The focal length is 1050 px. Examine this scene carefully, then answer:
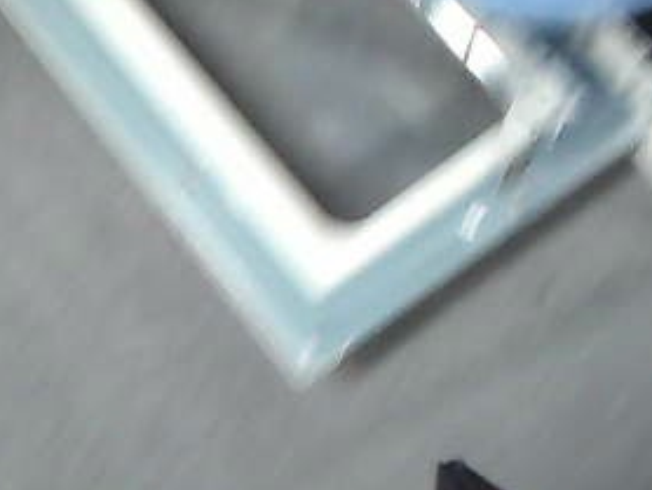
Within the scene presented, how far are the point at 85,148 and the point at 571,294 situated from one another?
20.1cm

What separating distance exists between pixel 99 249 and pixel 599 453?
206 millimetres

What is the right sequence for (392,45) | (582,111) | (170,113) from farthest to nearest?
1. (392,45)
2. (582,111)
3. (170,113)

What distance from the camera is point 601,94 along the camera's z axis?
417 mm

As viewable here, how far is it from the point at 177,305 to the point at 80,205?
57mm

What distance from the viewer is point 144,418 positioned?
0.401 meters

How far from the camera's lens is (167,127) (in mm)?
393

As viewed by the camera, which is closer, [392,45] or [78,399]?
[78,399]

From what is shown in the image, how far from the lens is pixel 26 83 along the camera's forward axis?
427 mm

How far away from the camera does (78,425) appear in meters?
0.398

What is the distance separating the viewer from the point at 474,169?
16.04 inches

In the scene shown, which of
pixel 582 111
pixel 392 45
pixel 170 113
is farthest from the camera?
pixel 392 45

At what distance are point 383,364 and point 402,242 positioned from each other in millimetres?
55

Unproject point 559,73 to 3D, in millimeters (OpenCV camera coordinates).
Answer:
(88, -66, 422)

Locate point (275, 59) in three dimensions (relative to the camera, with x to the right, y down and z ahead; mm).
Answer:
(-21, -77, 440)

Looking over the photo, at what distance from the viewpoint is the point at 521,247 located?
0.434 m

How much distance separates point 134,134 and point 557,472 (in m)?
0.203

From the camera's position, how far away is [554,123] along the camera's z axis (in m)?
0.422

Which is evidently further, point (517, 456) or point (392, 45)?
point (392, 45)

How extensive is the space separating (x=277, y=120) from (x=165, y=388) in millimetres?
119

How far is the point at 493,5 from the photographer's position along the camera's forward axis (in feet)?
1.121

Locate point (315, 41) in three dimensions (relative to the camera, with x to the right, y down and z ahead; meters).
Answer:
(-0.005, -0.085, 0.444)
